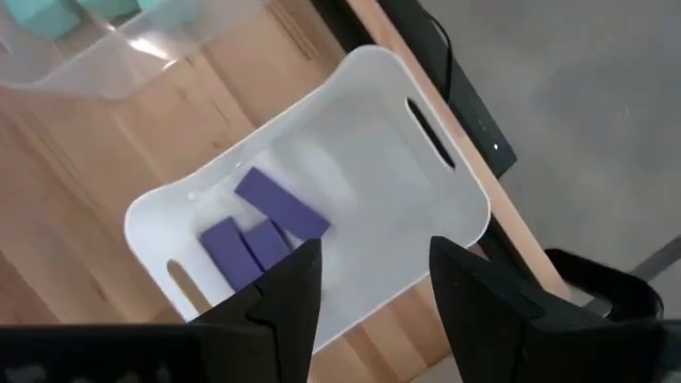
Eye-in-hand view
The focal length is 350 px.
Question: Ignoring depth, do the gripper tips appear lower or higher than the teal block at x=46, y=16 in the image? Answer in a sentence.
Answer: The gripper tips are lower in the image.

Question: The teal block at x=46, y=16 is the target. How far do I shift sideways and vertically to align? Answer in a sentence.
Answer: In the wrist camera view, aligning the jaws with the teal block at x=46, y=16 takes a move of 217 millimeters left and 86 millimeters up.

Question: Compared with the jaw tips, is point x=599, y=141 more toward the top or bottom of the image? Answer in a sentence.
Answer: Point x=599, y=141 is closer to the top edge than the jaw tips.

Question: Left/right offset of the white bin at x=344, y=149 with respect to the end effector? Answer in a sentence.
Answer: The horizontal offset in the image from the tool tip to the white bin at x=344, y=149 is 13 millimeters left.

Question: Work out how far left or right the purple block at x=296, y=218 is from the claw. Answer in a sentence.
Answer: The lateral move that lines the hand up with the purple block at x=296, y=218 is 50 millimeters left.

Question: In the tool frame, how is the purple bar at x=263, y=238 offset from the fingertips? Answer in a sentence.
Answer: Measured from the fingertips in the gripper's own frame, the purple bar at x=263, y=238 lies 76 millimeters left, 73 millimeters down and 143 millimeters forward.

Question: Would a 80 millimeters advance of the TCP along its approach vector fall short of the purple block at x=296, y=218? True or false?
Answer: True

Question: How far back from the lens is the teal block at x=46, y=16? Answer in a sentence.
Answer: Seen from the camera, the teal block at x=46, y=16 lies at a depth of 234 millimeters.

